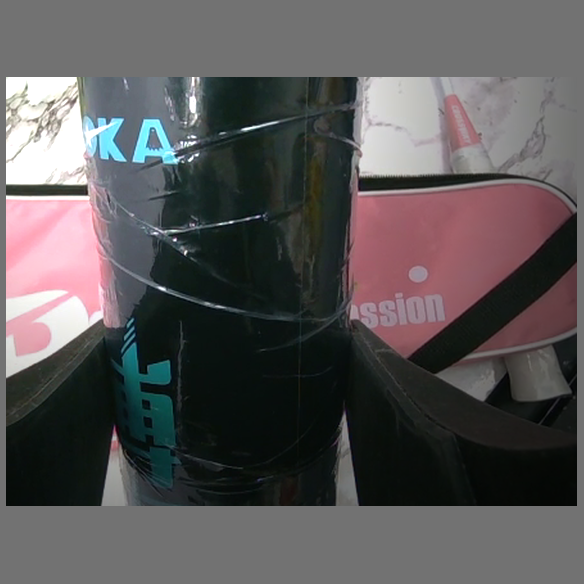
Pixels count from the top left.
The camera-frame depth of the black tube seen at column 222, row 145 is 9.3 cm.
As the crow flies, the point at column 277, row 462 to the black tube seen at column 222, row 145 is 7.2 cm.
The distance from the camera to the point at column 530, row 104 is 36.3 cm.
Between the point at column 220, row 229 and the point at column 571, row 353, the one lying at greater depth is the point at column 571, row 353.
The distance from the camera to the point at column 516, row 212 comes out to 29.6 cm.
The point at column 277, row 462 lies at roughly 11.8 cm from the camera.
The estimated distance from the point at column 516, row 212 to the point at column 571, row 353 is 10.1 cm.
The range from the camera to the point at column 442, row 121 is 36.3 cm.
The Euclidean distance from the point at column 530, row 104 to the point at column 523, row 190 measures 10.4 cm.
